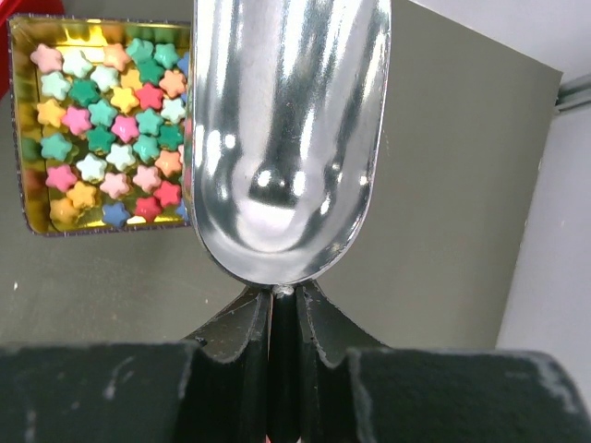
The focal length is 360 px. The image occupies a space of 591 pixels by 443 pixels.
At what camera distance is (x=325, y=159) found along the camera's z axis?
107 mm

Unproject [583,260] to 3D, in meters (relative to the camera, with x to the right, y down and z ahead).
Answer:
(0.325, 0.041, 0.404)

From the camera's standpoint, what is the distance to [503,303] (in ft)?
1.434

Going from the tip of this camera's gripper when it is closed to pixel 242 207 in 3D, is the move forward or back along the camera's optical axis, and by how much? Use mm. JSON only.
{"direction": "back", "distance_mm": 43}

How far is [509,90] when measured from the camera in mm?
431

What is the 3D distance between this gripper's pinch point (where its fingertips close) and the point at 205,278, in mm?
225

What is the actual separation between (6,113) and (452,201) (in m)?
0.450

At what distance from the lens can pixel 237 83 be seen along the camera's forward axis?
9.8 centimetres

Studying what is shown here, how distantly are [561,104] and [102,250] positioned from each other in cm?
56.7

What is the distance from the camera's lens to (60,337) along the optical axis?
0.327 meters

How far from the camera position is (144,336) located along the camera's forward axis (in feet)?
1.126

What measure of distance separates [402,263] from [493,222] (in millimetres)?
129

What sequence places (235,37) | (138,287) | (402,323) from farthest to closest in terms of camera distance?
(402,323) → (138,287) → (235,37)

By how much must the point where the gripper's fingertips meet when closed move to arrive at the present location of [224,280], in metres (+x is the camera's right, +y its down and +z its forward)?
(-0.066, 0.035, 0.210)

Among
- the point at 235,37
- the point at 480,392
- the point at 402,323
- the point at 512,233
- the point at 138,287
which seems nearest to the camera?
the point at 480,392

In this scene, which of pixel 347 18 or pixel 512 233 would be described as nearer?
pixel 347 18

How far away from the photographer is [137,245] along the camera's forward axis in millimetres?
340

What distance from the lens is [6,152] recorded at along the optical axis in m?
0.313

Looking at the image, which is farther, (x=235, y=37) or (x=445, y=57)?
(x=445, y=57)

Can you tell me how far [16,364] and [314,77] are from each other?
9.1 cm

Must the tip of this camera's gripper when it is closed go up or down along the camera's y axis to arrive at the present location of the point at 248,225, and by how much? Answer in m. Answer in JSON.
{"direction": "up", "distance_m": 0.020}

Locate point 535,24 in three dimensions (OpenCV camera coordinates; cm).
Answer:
(26.2, -21.9, 39.1)

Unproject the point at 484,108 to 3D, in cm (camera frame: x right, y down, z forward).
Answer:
(22.3, -13.7, 42.3)

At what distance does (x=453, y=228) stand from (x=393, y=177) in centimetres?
9.6

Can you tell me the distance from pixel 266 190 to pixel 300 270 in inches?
1.06

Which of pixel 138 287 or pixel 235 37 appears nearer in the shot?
pixel 235 37

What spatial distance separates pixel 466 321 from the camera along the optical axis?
1.395ft
